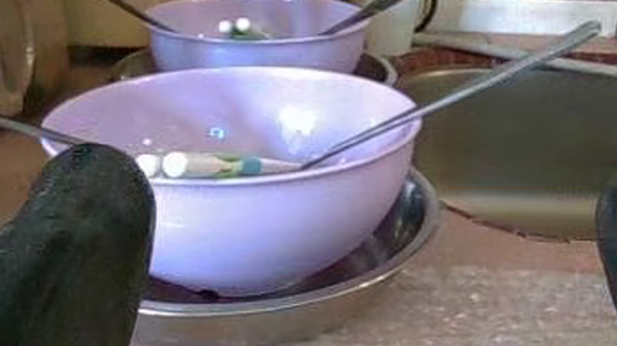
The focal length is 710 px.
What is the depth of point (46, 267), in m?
0.072
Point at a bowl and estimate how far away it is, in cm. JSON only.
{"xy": [294, 18], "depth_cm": 50.9}
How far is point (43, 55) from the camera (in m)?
0.453
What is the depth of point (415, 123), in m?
0.270
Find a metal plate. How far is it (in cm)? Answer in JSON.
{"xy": [176, 317], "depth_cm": 22.4}
